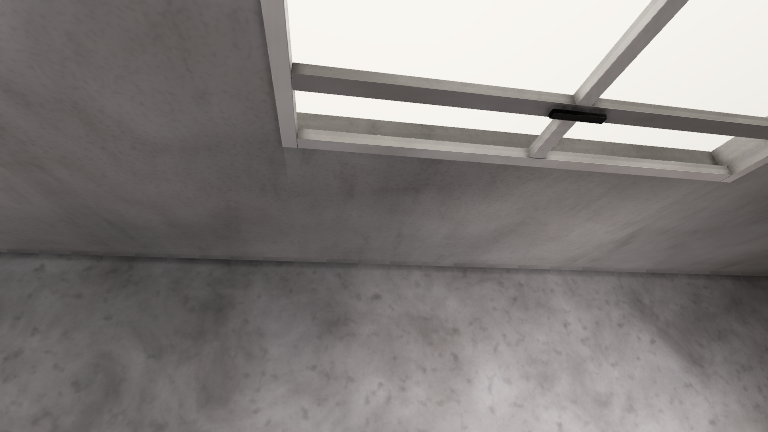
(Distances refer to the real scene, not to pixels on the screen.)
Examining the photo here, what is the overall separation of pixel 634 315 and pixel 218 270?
2.743m

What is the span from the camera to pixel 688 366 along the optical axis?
2.271 m

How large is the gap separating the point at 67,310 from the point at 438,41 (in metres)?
2.273

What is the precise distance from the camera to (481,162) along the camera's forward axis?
4.182 feet

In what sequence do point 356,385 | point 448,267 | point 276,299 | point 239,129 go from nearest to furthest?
point 239,129
point 356,385
point 276,299
point 448,267

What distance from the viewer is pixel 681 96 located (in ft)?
4.772

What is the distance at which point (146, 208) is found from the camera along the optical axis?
60.49 inches

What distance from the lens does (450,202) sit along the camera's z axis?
1556 millimetres

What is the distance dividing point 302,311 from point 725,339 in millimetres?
2882

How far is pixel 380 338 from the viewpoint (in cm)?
204.2

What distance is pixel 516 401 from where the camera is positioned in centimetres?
200.2

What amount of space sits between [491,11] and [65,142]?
1.447 metres

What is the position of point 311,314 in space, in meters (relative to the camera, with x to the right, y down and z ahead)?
(-0.426, 0.579, 2.042)

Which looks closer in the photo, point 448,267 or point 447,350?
point 447,350

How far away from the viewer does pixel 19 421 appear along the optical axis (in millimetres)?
1614

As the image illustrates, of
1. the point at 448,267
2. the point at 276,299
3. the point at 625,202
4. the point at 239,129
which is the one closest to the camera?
the point at 239,129

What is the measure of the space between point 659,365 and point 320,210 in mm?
2383

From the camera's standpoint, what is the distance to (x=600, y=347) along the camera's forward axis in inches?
87.95

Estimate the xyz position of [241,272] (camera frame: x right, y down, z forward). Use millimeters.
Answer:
(-857, 340, 2090)

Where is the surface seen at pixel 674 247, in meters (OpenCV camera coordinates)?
(1.772, 0.192, 2.119)

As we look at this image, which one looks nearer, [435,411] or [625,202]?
[625,202]

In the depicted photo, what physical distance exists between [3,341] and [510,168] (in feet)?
8.408

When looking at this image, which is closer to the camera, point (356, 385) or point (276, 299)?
point (356, 385)
